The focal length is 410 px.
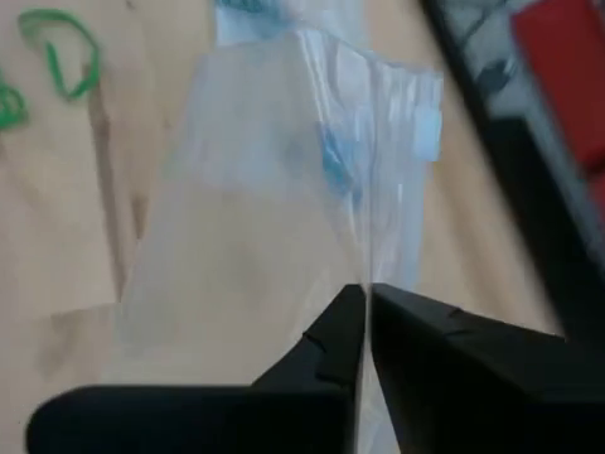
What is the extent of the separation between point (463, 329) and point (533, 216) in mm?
392

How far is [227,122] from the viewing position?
0.309 metres

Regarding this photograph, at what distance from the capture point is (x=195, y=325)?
25.4cm

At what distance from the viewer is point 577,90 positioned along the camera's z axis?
3.638ft

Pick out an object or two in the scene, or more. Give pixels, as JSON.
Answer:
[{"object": "clear bag", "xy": [359, 273]}]

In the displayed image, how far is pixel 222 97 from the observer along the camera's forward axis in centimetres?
31.4

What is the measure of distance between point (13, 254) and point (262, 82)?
0.208 meters

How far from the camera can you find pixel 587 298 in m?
0.638

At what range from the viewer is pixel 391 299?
0.290ft

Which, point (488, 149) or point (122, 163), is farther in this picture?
point (488, 149)

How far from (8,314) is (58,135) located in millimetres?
109

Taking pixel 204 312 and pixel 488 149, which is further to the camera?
pixel 488 149

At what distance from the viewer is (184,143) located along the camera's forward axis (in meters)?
0.288

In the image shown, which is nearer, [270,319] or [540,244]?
[270,319]

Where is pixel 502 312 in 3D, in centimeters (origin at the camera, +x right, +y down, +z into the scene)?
(17.6, 7.5, 34.9)

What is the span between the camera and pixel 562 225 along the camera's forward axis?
2.247 ft

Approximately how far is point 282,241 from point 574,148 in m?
1.147

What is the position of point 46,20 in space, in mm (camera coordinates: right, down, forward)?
(-171, -138, 281)
